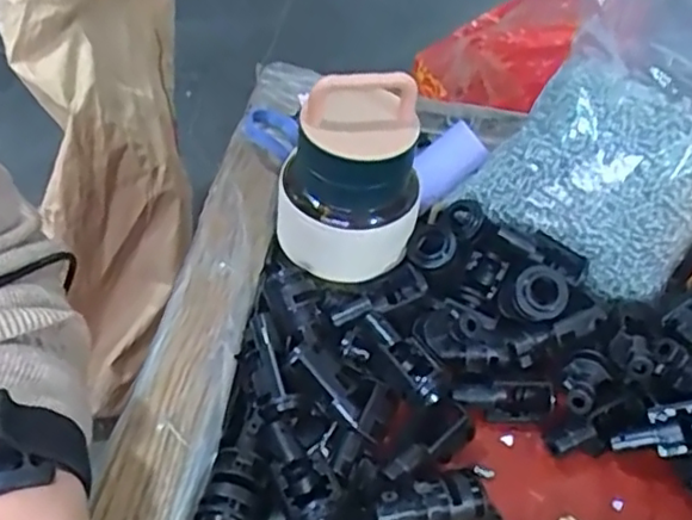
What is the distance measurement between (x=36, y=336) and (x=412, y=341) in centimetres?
17.6

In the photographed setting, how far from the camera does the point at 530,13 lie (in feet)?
2.613

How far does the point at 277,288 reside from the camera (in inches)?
14.86

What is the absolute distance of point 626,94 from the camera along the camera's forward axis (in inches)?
15.78

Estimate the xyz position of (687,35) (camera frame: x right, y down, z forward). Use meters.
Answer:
(0.196, -0.129, 0.410)

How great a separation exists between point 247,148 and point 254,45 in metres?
1.579

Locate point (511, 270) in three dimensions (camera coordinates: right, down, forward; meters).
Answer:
(0.093, 0.006, 0.401)

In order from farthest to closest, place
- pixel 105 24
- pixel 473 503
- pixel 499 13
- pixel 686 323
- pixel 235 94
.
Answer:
1. pixel 235 94
2. pixel 105 24
3. pixel 499 13
4. pixel 686 323
5. pixel 473 503

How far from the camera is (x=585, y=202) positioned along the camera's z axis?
390mm

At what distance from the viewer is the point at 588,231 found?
39.6 cm

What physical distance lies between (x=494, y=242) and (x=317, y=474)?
163 mm

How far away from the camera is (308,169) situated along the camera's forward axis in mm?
363

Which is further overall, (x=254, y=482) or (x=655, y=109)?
(x=655, y=109)

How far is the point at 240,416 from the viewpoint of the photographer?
0.354 metres

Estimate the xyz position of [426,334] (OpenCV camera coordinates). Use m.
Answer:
(0.041, 0.038, 0.368)

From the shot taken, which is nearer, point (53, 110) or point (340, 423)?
point (340, 423)

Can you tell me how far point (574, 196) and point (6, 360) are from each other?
0.290 meters

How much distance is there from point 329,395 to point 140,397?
0.093 meters

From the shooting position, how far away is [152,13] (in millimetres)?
919

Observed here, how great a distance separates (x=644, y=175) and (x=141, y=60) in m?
0.689

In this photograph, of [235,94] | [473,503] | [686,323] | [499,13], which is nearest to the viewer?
[473,503]

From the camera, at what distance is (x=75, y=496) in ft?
0.831
